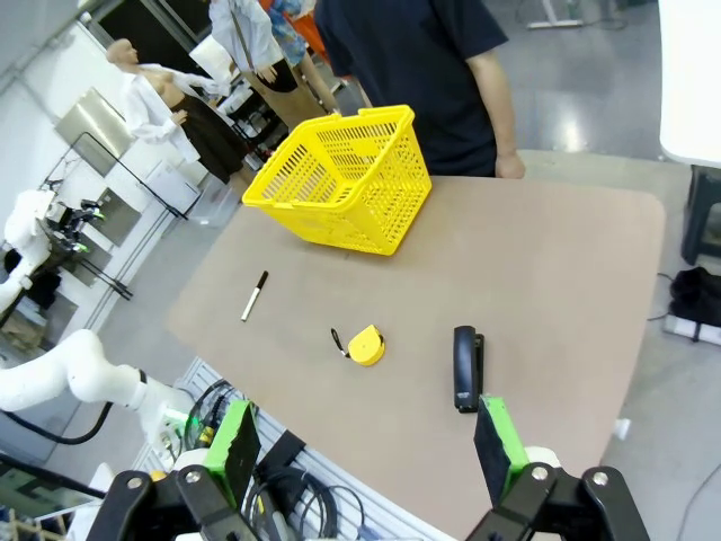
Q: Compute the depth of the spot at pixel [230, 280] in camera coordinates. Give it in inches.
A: 42.3 in.
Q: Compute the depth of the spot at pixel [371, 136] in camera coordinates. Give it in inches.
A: 32.3 in.
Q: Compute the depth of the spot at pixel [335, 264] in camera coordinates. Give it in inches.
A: 34.2 in.
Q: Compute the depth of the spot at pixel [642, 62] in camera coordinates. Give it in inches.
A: 76.9 in.
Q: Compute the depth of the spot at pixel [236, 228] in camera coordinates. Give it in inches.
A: 48.7 in.
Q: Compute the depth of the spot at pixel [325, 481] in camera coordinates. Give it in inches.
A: 29.5 in.
